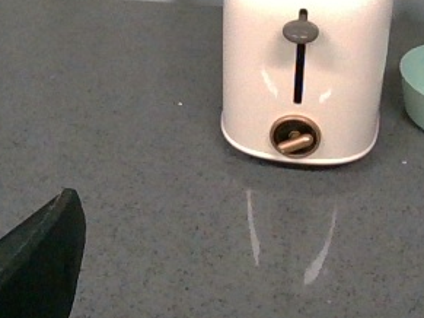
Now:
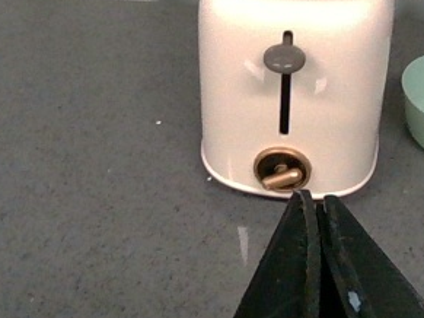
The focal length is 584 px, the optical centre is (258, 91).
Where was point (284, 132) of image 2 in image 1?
[298, 101]
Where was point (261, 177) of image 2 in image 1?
[276, 142]
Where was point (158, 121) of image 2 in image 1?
[179, 103]
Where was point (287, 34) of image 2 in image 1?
[303, 11]
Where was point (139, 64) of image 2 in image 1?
[159, 55]
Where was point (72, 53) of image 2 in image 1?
[97, 45]
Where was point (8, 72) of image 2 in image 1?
[39, 60]
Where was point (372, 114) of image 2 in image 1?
[374, 87]
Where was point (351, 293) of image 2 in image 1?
on the gripper
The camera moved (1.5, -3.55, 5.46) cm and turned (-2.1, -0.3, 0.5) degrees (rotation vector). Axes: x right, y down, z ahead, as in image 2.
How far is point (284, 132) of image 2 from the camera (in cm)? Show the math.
In image 1: (298, 101)
Lens distortion: small
Corrected for the turn = (298, 101) rotated by (2.1, 0.3, -0.5) degrees = (301, 79)
Shift in y = 79 - 132 = -53 px
Pixels from centre = 79 - 91 = -12 px
Depth = (focal length × move down - pixels from centre × move ahead) / shift = (584 × (-3.55) - (-12) × 5.46) / (-53) = (-2073.2 - (-65.52)) / (-53) = -2007.68 / (-53) = 37.9 cm
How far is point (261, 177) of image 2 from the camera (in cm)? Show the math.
In image 1: (276, 142)
Lens distortion: small
Corrected for the turn = (276, 142) rotated by (2.1, 0.3, -0.5) degrees = (279, 120)
Shift in y = 120 - 177 = -57 px
Pixels from centre = 120 - 91 = 29 px
Depth = (focal length × move down - pixels from centre × move ahead) / shift = (584 × (-3.55) - 29 × 5.46) / (-57) = (-2073.2 - 158.34) / (-57) = -2231.54 / (-57) = 39.1 cm
